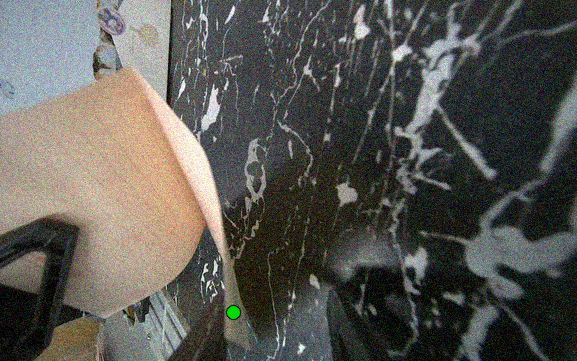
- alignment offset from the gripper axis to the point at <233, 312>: Left: 2.3 centimetres and down: 0.6 centimetres.
